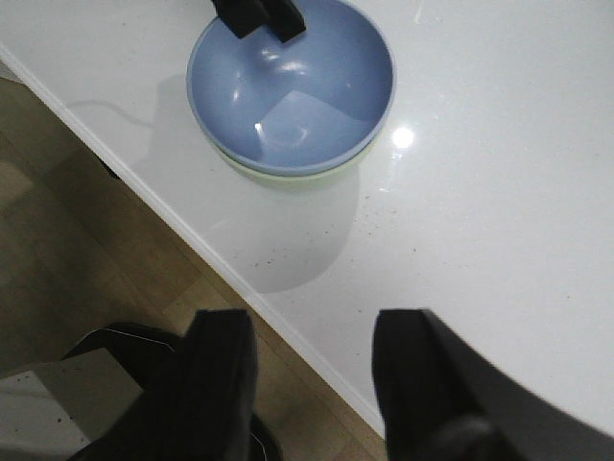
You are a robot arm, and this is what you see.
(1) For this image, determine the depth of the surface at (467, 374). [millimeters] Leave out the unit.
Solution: 80
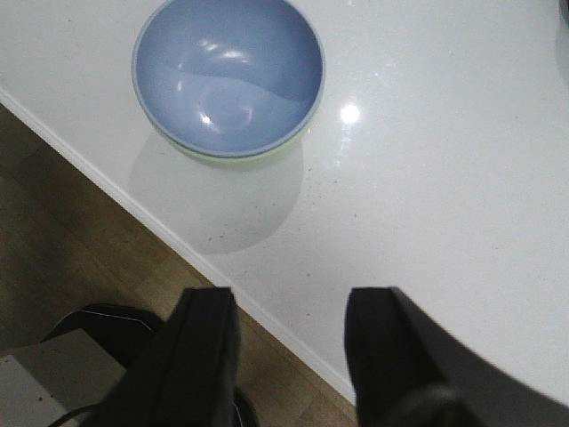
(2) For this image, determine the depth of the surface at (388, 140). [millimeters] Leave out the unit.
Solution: 376
